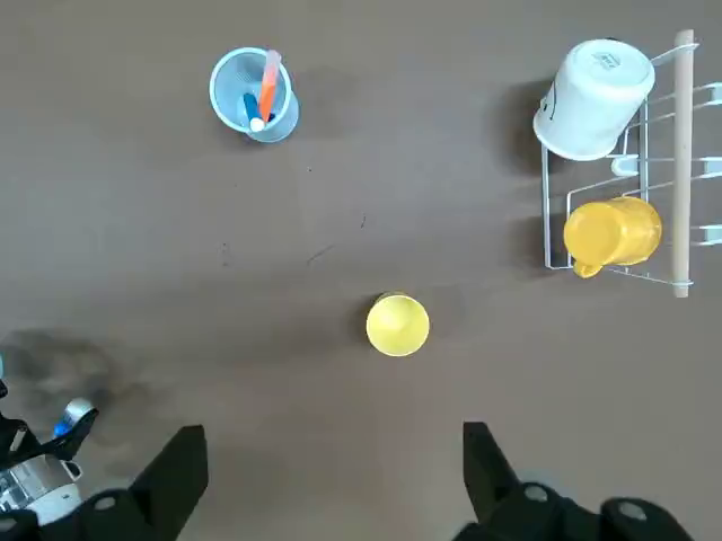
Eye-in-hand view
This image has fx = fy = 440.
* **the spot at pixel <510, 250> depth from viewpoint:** 60 centimetres.
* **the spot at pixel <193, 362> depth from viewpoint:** 63 centimetres.
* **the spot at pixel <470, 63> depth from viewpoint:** 56 centimetres.
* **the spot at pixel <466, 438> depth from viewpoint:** 13 centimetres.
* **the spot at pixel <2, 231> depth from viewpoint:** 60 centimetres.
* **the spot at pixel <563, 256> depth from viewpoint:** 59 centimetres.
